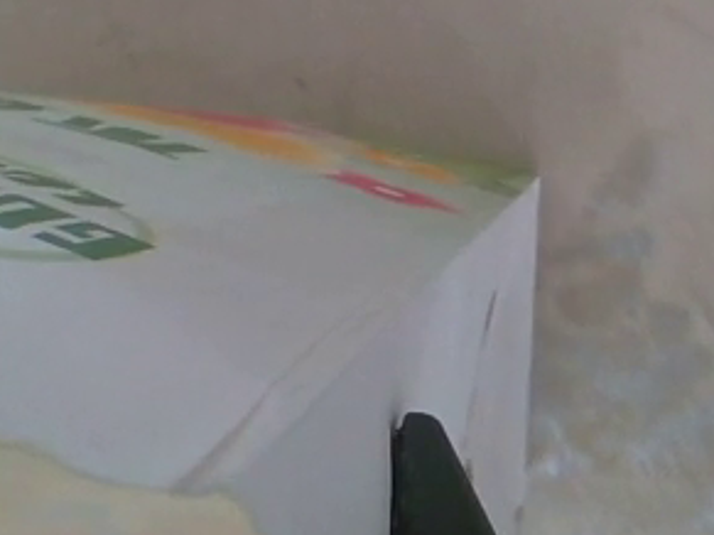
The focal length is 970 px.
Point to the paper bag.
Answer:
(45,268)

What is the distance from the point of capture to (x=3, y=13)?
33.5 centimetres

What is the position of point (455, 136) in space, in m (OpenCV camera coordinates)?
(0.032, -0.043, 0.311)

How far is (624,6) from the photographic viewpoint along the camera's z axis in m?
0.29

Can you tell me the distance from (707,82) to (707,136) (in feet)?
0.06

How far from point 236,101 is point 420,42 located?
0.07m

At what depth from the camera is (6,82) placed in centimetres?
34.0

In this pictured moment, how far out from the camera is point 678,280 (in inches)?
12.03

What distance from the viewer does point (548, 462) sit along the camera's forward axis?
327 mm

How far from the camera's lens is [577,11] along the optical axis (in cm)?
29.4

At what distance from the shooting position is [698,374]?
0.31 m

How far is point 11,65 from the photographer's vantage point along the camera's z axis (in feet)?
1.11

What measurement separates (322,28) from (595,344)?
136 mm

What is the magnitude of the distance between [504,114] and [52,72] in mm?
158

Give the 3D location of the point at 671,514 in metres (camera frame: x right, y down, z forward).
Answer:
(0.102, 0.079, 0.322)
